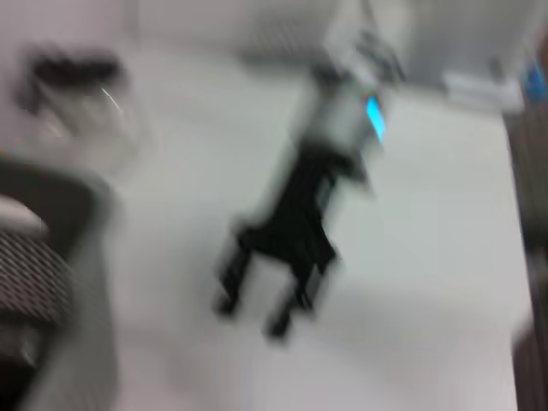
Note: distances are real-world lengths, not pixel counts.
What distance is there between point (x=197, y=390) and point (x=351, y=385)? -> about 12.1 cm
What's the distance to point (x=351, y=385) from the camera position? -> about 41.7 cm
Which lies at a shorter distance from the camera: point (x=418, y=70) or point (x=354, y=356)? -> point (x=354, y=356)
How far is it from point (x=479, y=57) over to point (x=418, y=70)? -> about 9.4 cm
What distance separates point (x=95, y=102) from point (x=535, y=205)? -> about 138.5 cm
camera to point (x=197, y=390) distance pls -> about 40.3 cm
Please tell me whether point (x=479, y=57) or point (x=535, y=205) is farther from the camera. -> point (x=535, y=205)
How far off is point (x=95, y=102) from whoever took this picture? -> about 54.1 cm
